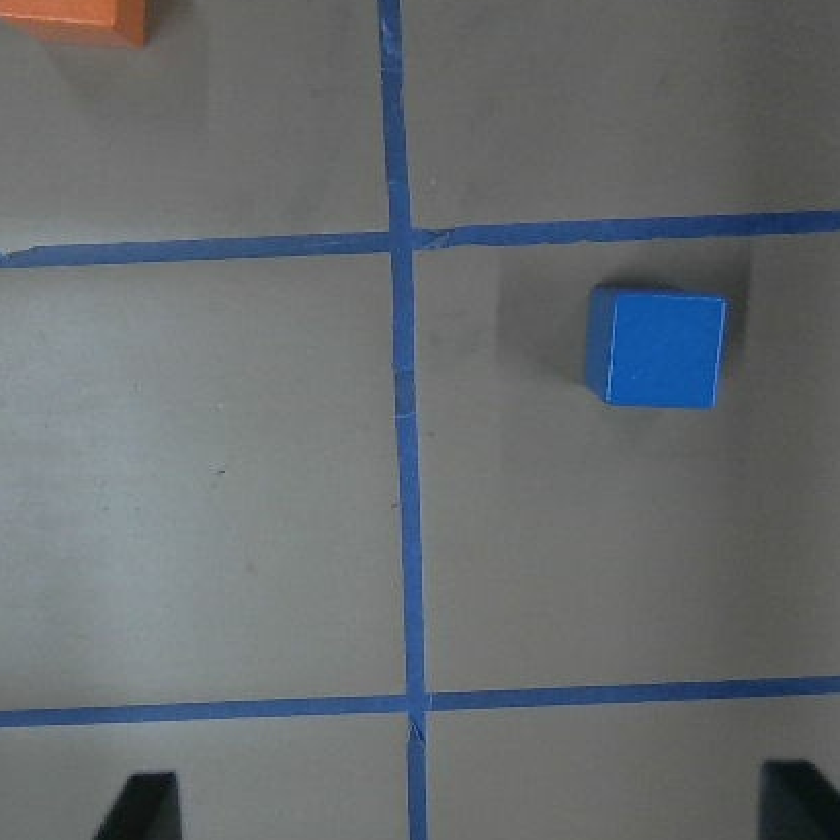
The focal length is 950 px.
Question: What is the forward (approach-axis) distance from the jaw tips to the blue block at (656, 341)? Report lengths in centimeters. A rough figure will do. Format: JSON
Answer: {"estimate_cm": 26}

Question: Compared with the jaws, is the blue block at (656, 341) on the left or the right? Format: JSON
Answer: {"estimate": "right"}

